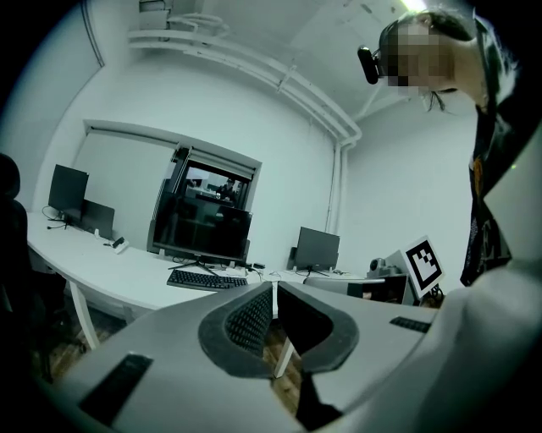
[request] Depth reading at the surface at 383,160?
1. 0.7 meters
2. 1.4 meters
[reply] 2
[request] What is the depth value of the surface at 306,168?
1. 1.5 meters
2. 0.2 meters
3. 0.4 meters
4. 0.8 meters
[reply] 1
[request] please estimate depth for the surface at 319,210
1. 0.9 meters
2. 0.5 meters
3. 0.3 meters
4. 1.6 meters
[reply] 4
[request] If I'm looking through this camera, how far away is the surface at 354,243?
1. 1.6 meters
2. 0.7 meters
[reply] 1
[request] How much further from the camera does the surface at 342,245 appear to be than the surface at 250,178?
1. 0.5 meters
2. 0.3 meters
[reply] 2
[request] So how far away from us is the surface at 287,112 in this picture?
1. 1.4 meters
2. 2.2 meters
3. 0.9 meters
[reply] 1
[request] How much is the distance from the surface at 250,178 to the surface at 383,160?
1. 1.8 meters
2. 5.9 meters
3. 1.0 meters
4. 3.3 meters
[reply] 1
